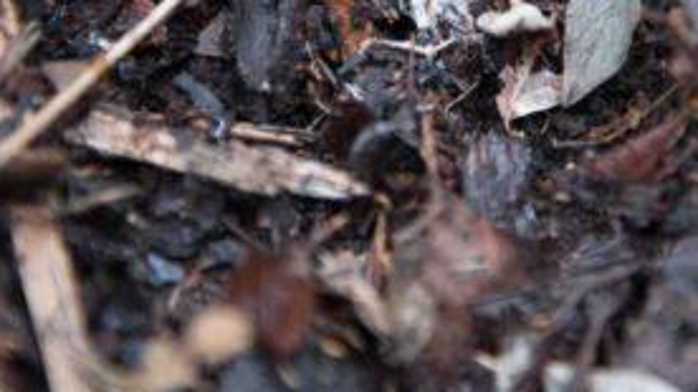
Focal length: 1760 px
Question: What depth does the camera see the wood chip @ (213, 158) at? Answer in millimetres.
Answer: About 309 mm

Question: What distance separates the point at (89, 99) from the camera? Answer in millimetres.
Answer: About 308 mm

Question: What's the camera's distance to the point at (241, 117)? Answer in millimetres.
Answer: About 321 mm

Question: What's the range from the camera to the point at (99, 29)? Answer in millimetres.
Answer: About 323 mm

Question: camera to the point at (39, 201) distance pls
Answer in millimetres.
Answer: About 290 mm

